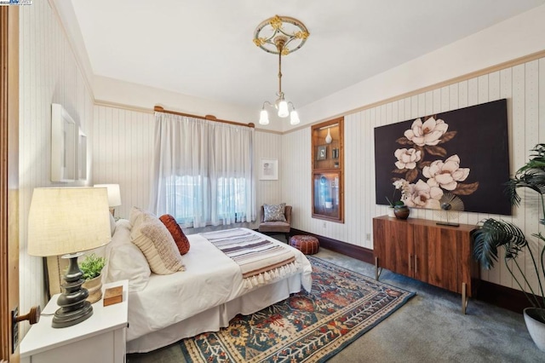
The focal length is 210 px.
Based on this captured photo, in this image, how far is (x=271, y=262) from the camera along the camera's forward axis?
7.11ft

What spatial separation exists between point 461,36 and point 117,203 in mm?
4761

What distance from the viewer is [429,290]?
2.57 m

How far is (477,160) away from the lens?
2406 mm

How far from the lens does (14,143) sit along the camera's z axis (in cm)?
66

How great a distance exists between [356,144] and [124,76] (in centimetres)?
387

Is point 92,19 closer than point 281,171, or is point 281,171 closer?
point 92,19

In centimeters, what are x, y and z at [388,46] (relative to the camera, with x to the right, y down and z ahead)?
(143, -166, 260)

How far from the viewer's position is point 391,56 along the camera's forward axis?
282cm

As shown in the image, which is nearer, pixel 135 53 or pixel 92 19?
pixel 92 19

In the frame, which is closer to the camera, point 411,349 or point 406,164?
point 411,349

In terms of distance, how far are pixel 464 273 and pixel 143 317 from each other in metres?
2.94

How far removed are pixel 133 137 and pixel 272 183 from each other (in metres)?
2.92

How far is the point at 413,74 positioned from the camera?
2916 mm

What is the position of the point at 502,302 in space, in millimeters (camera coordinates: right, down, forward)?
(2420, 1275, 2227)

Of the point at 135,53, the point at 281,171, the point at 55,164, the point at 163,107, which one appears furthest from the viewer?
the point at 281,171

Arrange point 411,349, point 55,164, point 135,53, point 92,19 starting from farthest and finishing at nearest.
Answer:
point 135,53
point 92,19
point 411,349
point 55,164

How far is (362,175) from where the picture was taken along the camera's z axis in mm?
3557

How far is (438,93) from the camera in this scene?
272 centimetres

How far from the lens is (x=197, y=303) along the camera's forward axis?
69.4 inches

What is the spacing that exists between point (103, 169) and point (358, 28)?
13.0ft

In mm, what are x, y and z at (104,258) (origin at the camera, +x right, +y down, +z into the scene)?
(-1274, 584, 1605)

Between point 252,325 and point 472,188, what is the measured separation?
2.83 m
